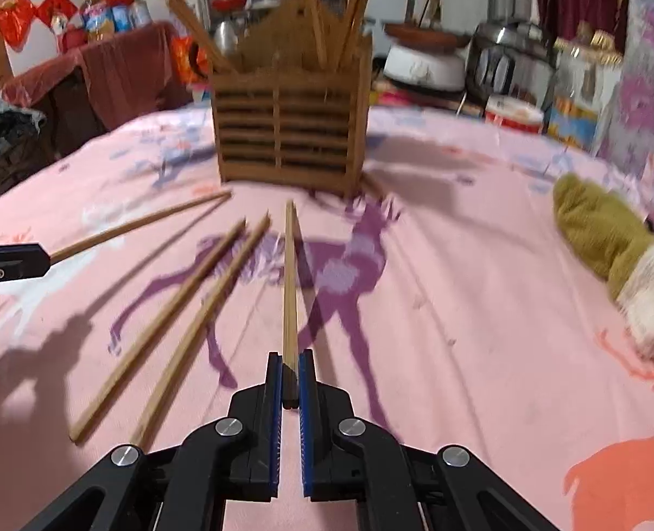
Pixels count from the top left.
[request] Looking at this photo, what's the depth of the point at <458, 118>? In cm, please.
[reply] 53.5
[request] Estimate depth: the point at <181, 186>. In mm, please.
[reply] 323
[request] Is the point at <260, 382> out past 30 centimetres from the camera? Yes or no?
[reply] No
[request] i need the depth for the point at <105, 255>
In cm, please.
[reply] 23.0
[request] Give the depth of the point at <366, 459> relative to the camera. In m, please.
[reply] 0.064
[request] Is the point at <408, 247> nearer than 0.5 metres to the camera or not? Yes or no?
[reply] Yes
